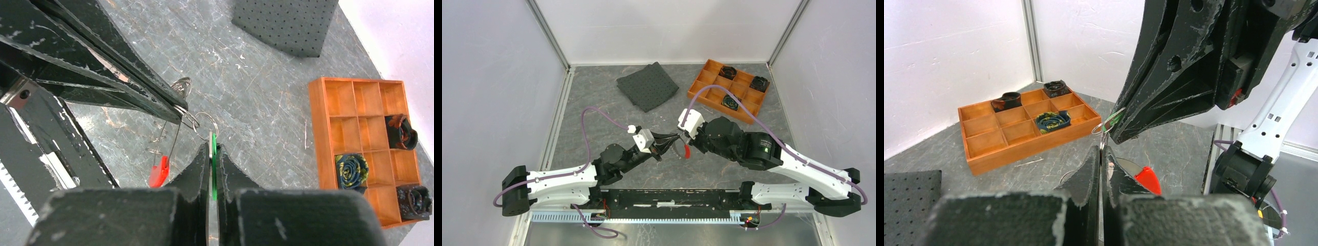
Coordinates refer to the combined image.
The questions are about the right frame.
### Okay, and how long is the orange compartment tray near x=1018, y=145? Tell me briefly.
347 millimetres.

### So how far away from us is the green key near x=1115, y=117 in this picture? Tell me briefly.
Maybe 162 millimetres.

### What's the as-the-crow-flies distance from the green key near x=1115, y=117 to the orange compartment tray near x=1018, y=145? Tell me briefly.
approx 427 millimetres

